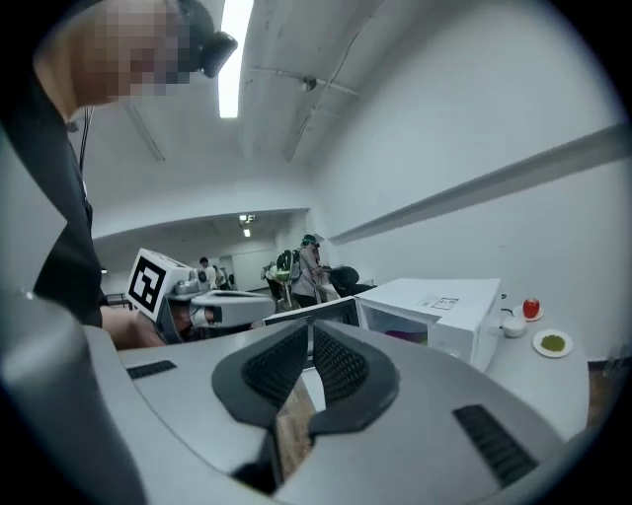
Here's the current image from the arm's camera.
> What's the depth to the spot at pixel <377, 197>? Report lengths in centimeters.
155.7
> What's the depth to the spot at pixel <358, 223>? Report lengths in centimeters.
194.5
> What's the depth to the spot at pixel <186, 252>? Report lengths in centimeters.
399.2
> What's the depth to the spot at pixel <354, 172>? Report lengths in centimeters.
181.7
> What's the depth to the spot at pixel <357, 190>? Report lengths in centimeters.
182.8
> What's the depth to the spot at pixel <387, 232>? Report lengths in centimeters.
166.4
